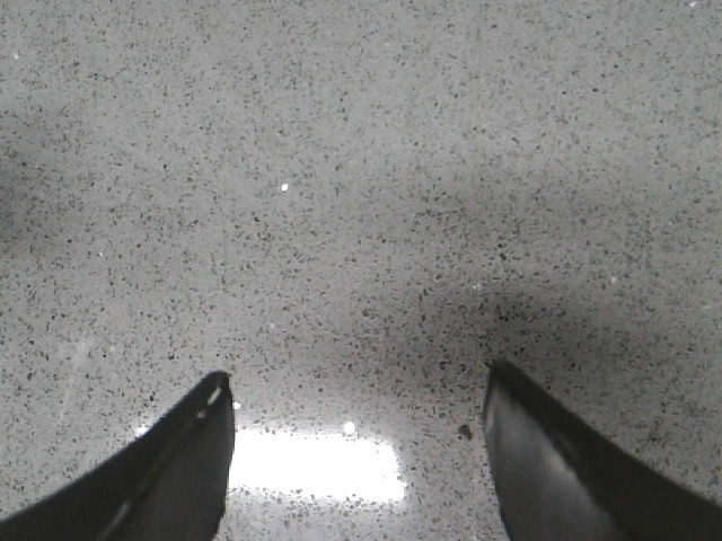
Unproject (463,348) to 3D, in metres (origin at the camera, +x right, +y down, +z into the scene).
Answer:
(0.053, 0.046, 0.278)

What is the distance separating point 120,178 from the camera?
0.310 meters

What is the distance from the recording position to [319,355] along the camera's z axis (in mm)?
284

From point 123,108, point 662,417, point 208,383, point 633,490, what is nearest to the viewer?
point 633,490

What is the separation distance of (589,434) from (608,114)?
9.86 inches

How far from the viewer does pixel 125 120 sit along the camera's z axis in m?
0.316

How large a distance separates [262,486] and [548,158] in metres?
0.221

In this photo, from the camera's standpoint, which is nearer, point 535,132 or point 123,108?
point 535,132

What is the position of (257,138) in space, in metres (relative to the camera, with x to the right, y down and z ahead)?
(-0.055, -0.066, 0.307)

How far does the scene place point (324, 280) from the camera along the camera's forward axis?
0.290 m

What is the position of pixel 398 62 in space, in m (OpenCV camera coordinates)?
(0.023, -0.108, 0.308)

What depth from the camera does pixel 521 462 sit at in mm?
94

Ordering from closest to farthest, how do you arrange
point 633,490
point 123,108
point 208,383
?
point 633,490 < point 208,383 < point 123,108

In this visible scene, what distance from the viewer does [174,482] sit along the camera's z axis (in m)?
0.080

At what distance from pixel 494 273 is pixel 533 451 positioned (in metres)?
0.201

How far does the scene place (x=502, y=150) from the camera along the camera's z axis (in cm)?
29.4

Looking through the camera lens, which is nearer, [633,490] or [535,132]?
[633,490]

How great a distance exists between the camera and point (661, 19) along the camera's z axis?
0.982 ft

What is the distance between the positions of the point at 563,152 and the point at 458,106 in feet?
0.197

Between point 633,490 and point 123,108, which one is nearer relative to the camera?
point 633,490

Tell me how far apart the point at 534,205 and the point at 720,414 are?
0.130 meters

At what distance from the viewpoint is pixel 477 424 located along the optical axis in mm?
272

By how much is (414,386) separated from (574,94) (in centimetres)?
17.5
